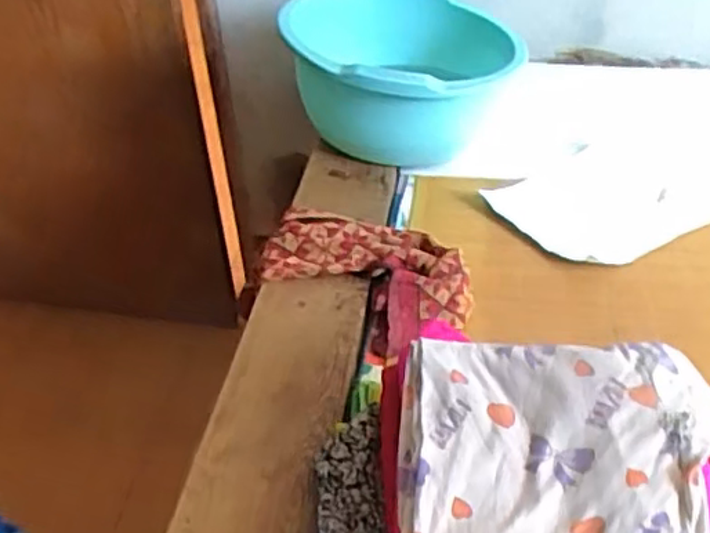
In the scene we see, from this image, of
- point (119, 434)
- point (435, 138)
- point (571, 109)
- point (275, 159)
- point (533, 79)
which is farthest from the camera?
point (119, 434)

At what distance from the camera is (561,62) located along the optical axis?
4.666 ft

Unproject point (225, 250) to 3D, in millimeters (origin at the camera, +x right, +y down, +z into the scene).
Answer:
(-295, -36, 1827)

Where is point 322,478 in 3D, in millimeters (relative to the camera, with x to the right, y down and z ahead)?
(-29, 195, 710)

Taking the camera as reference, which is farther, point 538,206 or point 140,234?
point 140,234

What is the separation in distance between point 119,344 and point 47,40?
2.489 ft

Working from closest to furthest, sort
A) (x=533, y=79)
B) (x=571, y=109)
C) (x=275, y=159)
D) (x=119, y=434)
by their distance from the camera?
(x=571, y=109)
(x=533, y=79)
(x=275, y=159)
(x=119, y=434)

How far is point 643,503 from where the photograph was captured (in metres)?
0.562

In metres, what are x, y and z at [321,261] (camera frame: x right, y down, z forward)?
(-0.041, -0.006, 0.971)

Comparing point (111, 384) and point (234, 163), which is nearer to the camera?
point (234, 163)

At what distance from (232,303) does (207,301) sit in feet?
0.200

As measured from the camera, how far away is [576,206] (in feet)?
3.744

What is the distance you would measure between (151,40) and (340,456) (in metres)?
1.044

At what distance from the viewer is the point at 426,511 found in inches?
22.83

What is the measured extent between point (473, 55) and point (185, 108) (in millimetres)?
655

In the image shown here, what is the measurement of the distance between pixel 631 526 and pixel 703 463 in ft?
0.272

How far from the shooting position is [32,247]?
6.202ft

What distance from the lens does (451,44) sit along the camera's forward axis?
1215mm

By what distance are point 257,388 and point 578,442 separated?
355mm

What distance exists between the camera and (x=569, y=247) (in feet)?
3.693

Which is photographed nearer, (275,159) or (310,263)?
(310,263)

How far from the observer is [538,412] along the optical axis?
25.07 inches

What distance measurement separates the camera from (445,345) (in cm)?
68.1
